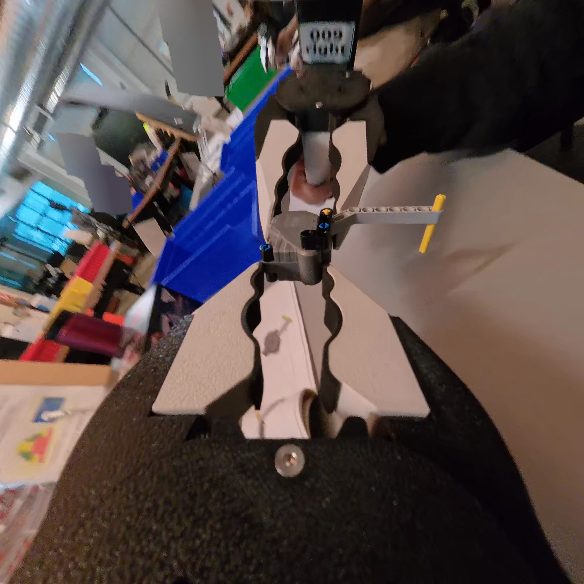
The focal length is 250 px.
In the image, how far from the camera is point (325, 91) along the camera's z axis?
0.192 m

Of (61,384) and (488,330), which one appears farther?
(61,384)

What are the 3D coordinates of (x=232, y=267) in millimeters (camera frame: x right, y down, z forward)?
(-118, -48, 491)

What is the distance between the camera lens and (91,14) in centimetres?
430.1

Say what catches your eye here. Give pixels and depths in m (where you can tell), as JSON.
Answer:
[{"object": "table", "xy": [474, 316], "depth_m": 0.213}, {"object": "light grey beam", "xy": [391, 217], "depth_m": 0.148}, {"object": "yellow axle", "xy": [431, 228]}, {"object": "open instruction booklet", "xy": [281, 335], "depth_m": 0.353}, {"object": "lego assembly", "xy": [292, 249], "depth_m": 0.132}]

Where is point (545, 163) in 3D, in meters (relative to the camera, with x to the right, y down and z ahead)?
(0.477, -0.242, 0.461)

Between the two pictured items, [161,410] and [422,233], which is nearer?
[161,410]

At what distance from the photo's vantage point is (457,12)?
79.5 cm

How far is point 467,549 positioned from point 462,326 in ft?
0.702

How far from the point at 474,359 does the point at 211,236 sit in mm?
616

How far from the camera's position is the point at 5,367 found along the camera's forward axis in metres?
0.323

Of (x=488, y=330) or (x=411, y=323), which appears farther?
(x=411, y=323)

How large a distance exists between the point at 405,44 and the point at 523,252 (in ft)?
3.284

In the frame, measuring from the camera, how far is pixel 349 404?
69mm

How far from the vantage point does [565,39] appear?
0.200 meters

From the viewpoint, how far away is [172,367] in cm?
7.4

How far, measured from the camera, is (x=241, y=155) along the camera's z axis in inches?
24.61

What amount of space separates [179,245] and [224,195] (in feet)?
0.668
